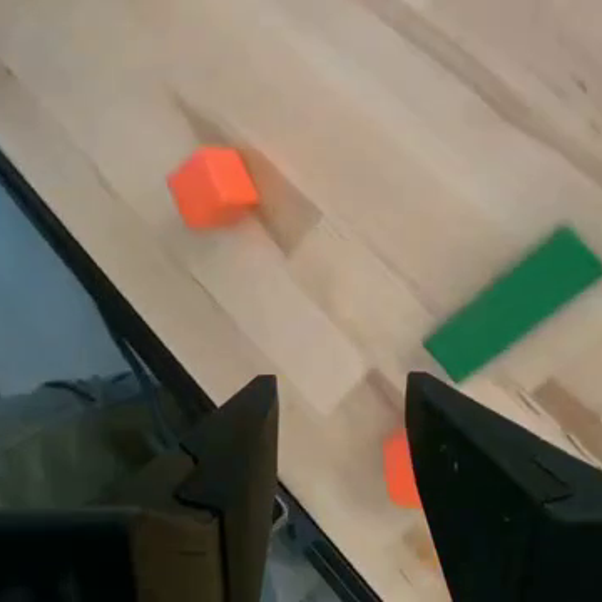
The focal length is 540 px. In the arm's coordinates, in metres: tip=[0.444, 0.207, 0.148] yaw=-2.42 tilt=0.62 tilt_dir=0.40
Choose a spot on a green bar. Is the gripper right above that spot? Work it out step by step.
Green bar: at (515, 301)
Spot straight below the gripper: (513, 297)
Error right in the picture ≈ 0.002 m
Error up in the picture ≈ -0.001 m
Picture right, in the arm's axes = (cos(yaw), sin(yaw)) = (cos(-2.42), sin(-2.42)) = (-0.751, -0.661)
Picture up, in the arm's axes = (-sin(yaw), cos(yaw)) = (0.661, -0.751)
Move = error right × picture right + error up × picture up = 0.002 × (-0.751, -0.661) + (-0.001) × (0.661, -0.751) = (-0.002, -0.001) m
Goal = tip + move = (0.444, 0.207) + (-0.002, -0.001) = (0.442, 0.206) m
Distance to move = √((-0.002)² + (-0.001)²) = 0.002 m
Lined up (within 0.02 m)? 0.002 < 0.02, so yes
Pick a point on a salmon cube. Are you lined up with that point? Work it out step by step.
Salmon cube: at (211, 184)
Spot straight below the gripper: (513, 297)
Error right in the picture ≈ -0.136 m
Error up in the picture ≈ 0.048 m
Picture right, in the arm's axes = (cos(yaw), sin(yaw)) = (cos(-2.42), sin(-2.42)) = (-0.751, -0.661)
Picture up, in the arm's axes = (-sin(yaw), cos(yaw)) = (0.661, -0.751)
Move = error right × picture right + error up × picture up = -0.136 × (-0.751, -0.661) + 0.048 × (0.661, -0.751) = (0.134, 0.054) m
Goal = tip + move = (0.444, 0.207) + (0.134, 0.054) = (0.578, 0.261) m
Distance to move = √(0.134² + 0.054²) = 0.144 m
Lined up (within 0.02 m)? 0.144 ≥ 0.02, so no
